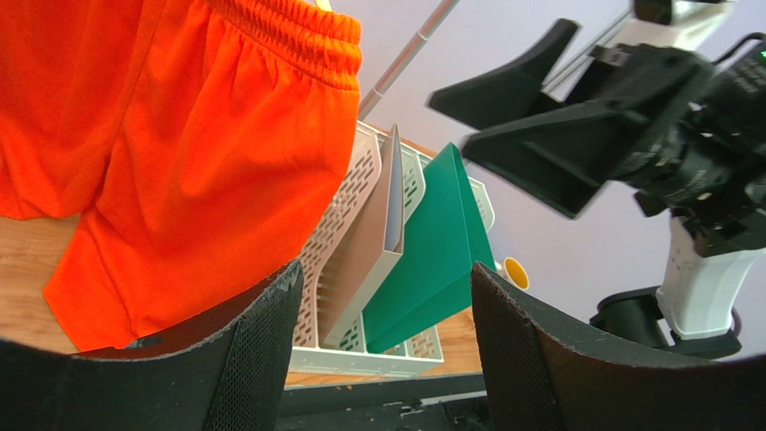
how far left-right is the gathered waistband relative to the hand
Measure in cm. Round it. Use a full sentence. With respect to the gripper tips, the lateral displacement of the gathered waistband is 5 centimetres to the left.
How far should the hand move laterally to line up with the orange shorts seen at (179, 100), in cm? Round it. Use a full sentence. I need to move sideways to line up with the orange shorts, and the move is 18 centimetres to the left.
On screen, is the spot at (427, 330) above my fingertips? No.
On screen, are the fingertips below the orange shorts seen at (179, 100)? Yes.
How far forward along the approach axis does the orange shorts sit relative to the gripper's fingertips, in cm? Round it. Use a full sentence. The remaining forward travel before the fingers are even with the orange shorts is 21 centimetres.
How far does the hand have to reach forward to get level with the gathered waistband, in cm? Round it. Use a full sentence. Measured along the approach axis, the fingertips are short of the gathered waistband by 17 centimetres.
